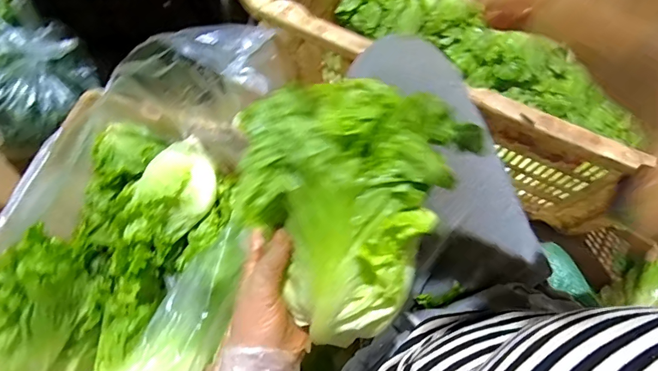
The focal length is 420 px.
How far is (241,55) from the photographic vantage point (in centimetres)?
42.3

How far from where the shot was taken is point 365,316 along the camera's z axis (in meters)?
0.293

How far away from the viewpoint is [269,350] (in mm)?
305

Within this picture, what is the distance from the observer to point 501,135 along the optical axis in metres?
0.541

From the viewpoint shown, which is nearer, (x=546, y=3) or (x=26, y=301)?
(x=26, y=301)

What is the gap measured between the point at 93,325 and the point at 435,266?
1.534ft

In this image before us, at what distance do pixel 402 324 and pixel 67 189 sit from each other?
0.533 meters

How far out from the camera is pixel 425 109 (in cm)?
29.1

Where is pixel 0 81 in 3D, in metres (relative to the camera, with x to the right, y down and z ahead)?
(-0.598, -0.189, 0.770)

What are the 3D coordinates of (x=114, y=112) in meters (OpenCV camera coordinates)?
(-0.317, -0.108, 0.625)

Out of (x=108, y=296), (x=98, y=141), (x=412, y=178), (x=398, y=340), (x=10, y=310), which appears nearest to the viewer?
(x=412, y=178)

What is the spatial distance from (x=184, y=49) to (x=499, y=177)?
34.4cm

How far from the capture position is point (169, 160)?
0.585 m

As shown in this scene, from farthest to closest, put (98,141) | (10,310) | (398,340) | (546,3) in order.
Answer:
(546,3)
(98,141)
(10,310)
(398,340)

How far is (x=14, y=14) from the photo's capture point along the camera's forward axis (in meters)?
0.763

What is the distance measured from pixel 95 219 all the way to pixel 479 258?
1.732ft

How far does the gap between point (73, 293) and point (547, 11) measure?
3.164 ft

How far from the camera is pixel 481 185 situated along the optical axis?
41.7 centimetres

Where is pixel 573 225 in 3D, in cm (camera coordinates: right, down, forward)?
(40.3, 6.5, 69.9)

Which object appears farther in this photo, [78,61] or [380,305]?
[78,61]

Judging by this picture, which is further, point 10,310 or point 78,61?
point 78,61

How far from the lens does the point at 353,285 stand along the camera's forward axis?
0.283m

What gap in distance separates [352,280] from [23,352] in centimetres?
48.5
